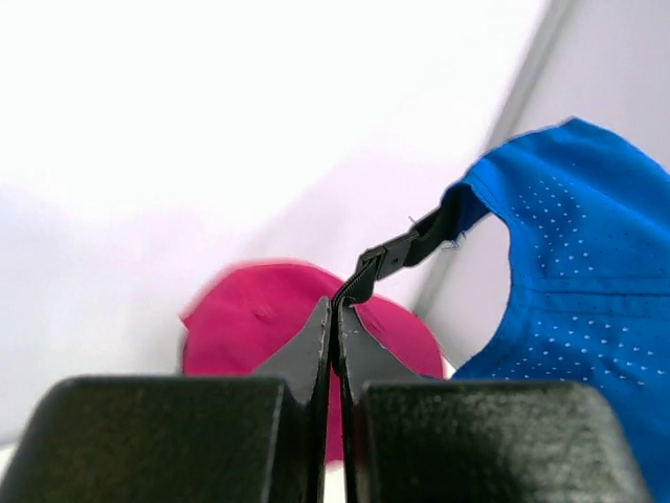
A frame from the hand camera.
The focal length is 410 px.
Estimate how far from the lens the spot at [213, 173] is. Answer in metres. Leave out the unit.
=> 0.541
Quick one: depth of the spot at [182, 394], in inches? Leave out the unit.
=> 1.3
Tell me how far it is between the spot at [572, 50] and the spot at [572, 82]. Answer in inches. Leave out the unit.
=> 2.2
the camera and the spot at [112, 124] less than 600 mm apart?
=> Yes.
